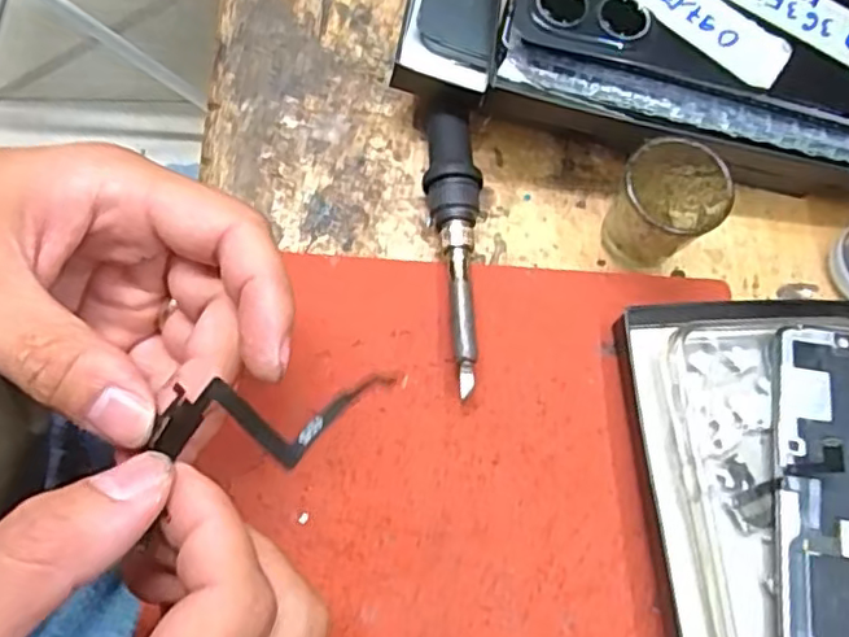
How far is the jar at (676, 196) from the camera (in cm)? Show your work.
Edge pixels: (609, 203), (734, 203)
Physical span ≈ 4.6 cm
Apparent span = 734 - 609 = 125 px
Focal length ≈ 750 px
Distance = focal length × physical span / apparent span = 750 × 4.6 / 125 = 27.6 cm
